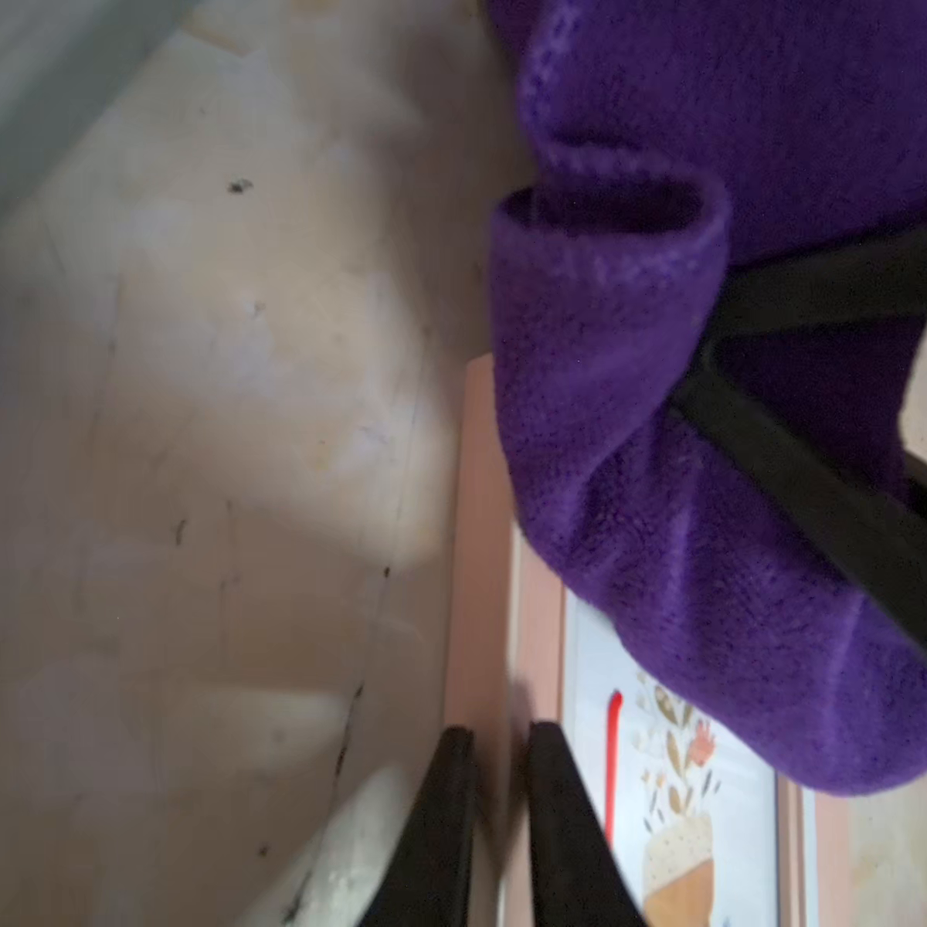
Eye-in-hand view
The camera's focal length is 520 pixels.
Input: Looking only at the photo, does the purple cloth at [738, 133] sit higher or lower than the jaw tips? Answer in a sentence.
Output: In the photo, the purple cloth at [738, 133] appears higher than the jaw tips.
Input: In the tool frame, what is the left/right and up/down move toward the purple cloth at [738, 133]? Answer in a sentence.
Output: To line the gripper up with the purple cloth, it should move 3 cm to the right and 9 cm up.
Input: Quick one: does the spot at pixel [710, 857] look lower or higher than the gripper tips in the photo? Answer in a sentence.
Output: The spot at pixel [710, 857] is lower in the photo.
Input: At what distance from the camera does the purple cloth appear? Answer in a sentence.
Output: The distance between the lens and the purple cloth is 7 cm.
